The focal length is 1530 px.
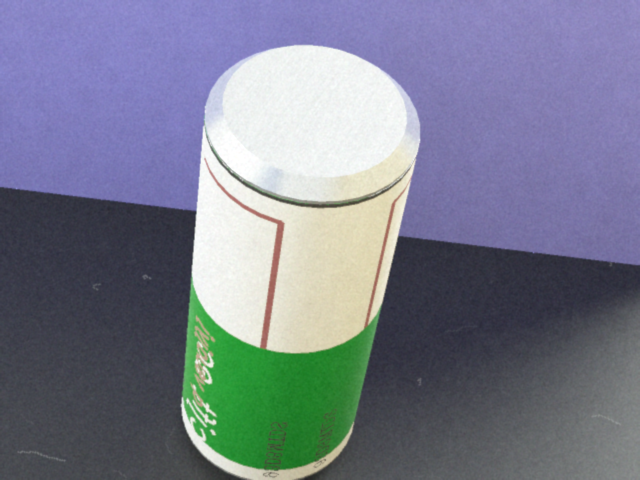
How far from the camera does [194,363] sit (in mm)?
433

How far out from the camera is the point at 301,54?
1.259ft

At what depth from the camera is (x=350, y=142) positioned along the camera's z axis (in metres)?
0.37

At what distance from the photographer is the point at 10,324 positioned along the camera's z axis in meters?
0.48

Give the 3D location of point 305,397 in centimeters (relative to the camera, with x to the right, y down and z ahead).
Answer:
(-0.4, 4.3, 42.1)

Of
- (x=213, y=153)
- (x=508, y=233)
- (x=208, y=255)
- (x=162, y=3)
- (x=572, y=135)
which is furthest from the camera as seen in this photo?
(x=508, y=233)

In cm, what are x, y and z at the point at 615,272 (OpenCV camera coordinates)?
(10.2, 1.1, 52.8)

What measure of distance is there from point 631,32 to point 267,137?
0.14 metres

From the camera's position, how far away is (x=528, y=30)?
1.488 ft

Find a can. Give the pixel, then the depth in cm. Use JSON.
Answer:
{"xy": [292, 255], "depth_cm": 37.3}

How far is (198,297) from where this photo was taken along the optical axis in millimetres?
411

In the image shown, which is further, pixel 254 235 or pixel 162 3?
pixel 162 3

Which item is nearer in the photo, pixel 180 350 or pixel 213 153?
pixel 213 153

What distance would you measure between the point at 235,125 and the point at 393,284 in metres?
0.16

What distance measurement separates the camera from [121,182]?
51.5cm

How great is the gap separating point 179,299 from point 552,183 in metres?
0.13

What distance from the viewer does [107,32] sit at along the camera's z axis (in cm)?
46.5

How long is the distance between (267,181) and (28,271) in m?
0.17
